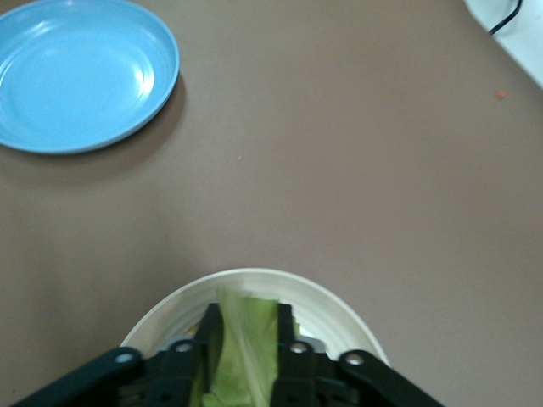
Question: Do you know how far the fingertips are from the plate at (89, 67)?
Answer: 32.4 centimeters

